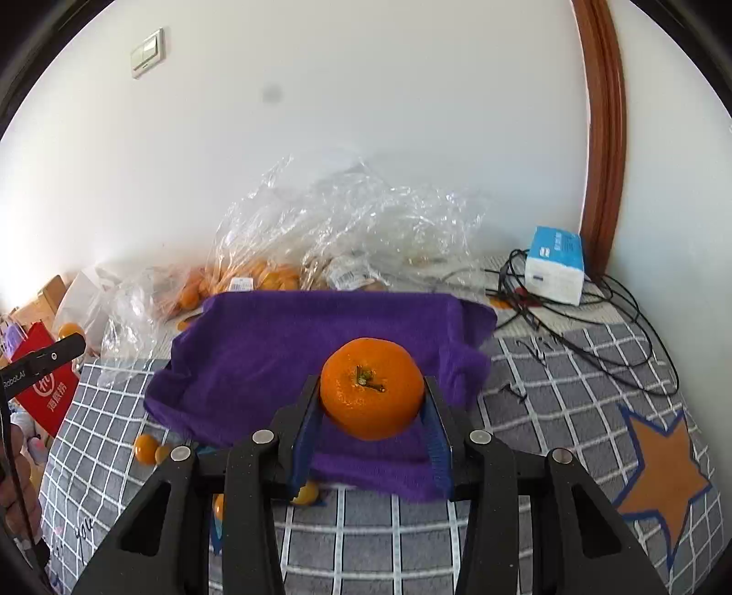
Q1. Verify: the surface at (x=137, y=267) has smaller depth from the camera than the surface at (x=440, y=178). Yes or no?
A1. no

Q2. The surface at (x=189, y=240) is how far from the camera? I need it in mm. Leave out the unit.
A2. 462

Q3. What's the distance to the surface at (x=242, y=162) from the camera position? I need it in mm. Leave out the unit.
A3. 384

Q4. In this picture, how far from the camera is the surface at (x=333, y=437)? I need it in mm. Leave out the unit.
A4. 227

Q5. Camera distance of the surface at (x=570, y=390)? I need it in mm. Leave out the unit.
A5. 226

Q6. What's the distance to the surface at (x=172, y=202) from the camera position? I need it in mm. Leave out the unit.
A6. 414

